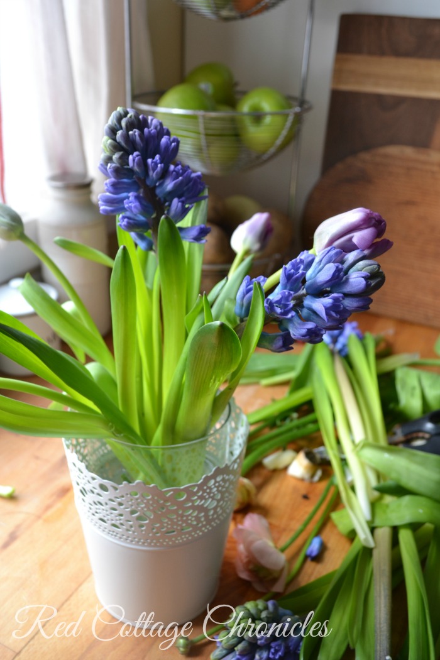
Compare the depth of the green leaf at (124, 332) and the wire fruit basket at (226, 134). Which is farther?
The wire fruit basket.

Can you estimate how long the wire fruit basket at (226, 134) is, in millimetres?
209 millimetres.

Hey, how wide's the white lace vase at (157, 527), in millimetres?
134 millimetres.

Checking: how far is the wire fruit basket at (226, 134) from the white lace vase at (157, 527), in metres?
0.611 metres.

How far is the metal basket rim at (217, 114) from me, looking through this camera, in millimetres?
1154 millimetres.

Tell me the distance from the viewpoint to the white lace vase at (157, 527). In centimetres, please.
75.3 centimetres.

